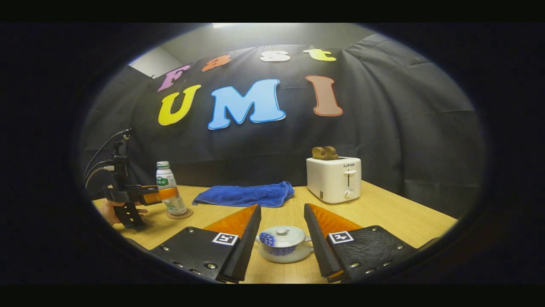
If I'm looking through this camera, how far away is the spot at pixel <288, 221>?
30.6 centimeters
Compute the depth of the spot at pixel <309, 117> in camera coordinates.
54.5 centimeters
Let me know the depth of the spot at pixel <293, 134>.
56.3 centimeters
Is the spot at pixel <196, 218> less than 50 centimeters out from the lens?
yes
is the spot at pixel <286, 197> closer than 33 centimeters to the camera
no
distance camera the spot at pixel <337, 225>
8.9 centimeters
